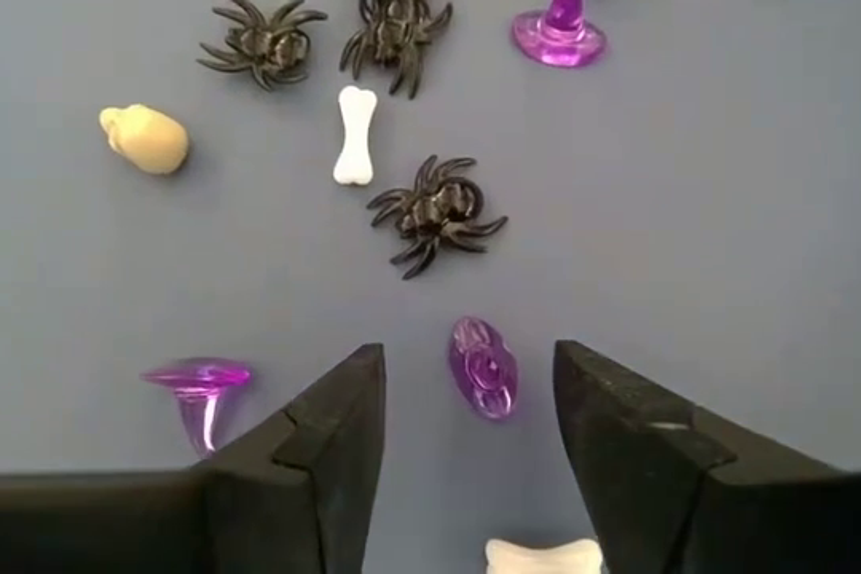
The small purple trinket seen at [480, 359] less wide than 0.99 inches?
Yes
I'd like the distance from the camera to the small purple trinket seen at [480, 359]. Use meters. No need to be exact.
That's 0.12 meters.
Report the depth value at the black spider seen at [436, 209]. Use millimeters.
127 millimeters, roughly.
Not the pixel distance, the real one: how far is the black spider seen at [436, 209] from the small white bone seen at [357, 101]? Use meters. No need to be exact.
approx 0.03 meters
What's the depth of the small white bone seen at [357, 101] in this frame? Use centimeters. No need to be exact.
The depth is 13 centimeters.
